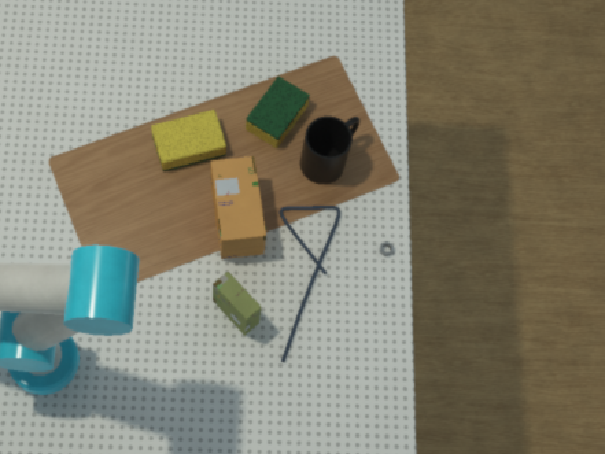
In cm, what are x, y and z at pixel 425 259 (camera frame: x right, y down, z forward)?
(29.4, 7.8, 245.5)

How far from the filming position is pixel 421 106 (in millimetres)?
2604

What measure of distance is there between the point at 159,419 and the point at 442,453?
1025mm

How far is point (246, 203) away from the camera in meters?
1.477

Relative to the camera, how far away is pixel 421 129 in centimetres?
258.0

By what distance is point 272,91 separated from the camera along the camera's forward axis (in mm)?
1595

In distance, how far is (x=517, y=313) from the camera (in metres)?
2.426

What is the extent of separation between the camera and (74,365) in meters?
1.422

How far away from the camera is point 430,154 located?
2.557m

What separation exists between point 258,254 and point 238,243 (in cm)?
6.7

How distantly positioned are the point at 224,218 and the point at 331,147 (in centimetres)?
23.8

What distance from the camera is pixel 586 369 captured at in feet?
7.845

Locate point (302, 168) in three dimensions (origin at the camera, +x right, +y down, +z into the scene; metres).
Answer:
(0.000, -0.091, 1.578)

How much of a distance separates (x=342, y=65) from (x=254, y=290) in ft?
1.338
